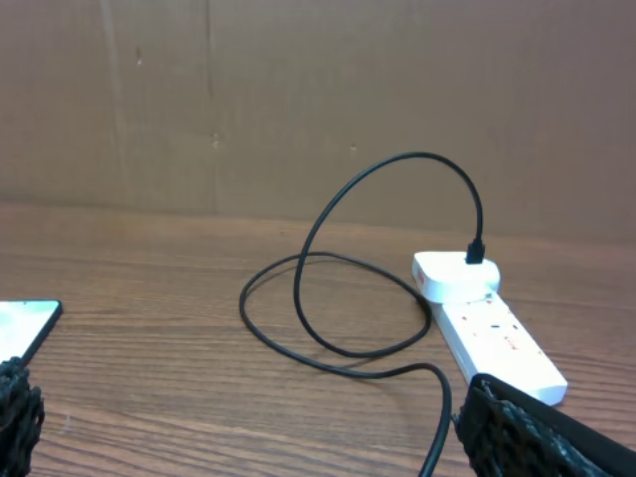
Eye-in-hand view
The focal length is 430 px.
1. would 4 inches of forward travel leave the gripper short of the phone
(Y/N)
Y
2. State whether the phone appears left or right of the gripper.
left
